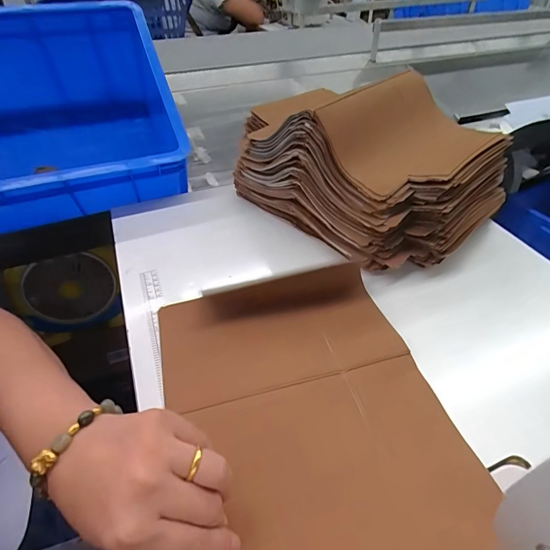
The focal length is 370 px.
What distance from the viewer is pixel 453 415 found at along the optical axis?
1.137 feet

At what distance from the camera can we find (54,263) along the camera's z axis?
0.726m

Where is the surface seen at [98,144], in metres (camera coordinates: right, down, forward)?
(-0.366, -0.270, 0.758)

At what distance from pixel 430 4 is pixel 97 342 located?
5.272ft

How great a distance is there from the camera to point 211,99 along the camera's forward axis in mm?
810

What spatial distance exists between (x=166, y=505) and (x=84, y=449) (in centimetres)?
6.6

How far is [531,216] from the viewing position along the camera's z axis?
1.015m

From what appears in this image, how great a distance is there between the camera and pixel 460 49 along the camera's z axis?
1.044 meters

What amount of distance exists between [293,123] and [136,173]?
0.801ft

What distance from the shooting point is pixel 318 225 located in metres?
0.480

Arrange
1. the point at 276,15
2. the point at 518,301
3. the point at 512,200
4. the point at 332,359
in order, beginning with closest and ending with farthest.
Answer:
the point at 332,359 → the point at 518,301 → the point at 512,200 → the point at 276,15

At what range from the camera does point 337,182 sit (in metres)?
0.432

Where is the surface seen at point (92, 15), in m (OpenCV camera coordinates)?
(-0.301, -0.429, 0.604)

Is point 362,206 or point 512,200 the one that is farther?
point 512,200

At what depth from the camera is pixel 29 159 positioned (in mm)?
751

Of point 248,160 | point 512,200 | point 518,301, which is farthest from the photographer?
point 512,200

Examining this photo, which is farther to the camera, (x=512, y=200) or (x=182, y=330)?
(x=512, y=200)

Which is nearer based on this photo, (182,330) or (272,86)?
(182,330)

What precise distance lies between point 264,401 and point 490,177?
41.6 centimetres

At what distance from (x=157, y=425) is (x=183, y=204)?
15.72 inches

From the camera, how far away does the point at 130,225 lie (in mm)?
564

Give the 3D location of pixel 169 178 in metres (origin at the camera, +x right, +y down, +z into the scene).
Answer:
(-0.160, -0.147, 0.558)

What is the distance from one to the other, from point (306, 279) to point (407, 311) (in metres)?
0.121
